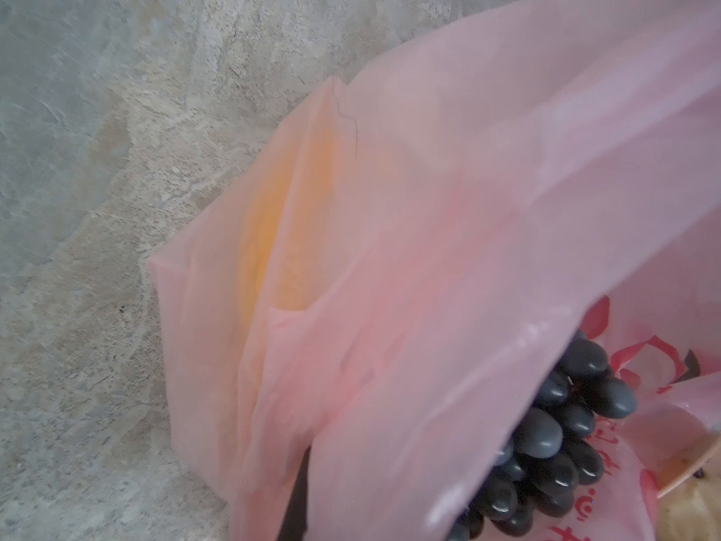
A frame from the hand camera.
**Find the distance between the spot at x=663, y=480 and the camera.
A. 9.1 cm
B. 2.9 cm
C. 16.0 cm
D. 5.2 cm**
C

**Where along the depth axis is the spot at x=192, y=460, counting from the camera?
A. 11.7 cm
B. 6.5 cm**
A

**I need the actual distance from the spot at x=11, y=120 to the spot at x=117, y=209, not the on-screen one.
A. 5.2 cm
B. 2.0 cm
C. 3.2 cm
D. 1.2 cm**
A

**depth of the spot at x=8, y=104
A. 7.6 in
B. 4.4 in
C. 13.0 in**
B

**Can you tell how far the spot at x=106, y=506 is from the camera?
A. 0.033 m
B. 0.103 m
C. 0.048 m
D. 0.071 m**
B

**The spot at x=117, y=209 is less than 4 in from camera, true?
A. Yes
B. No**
B

